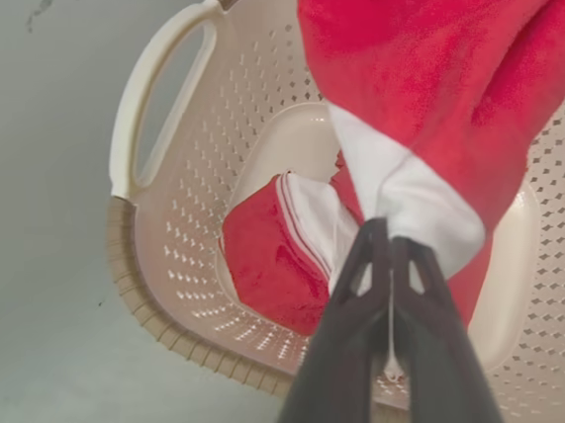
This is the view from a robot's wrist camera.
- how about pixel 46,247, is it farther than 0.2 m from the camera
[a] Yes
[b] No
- a
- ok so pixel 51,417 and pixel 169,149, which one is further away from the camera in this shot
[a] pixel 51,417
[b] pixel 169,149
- a
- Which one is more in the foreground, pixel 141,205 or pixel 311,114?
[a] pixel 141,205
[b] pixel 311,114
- a
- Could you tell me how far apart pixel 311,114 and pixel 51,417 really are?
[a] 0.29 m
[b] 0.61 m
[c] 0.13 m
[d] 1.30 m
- a
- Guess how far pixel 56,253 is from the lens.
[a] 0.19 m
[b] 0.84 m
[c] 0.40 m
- c
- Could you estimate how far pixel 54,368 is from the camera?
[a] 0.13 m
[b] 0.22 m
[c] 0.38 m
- c
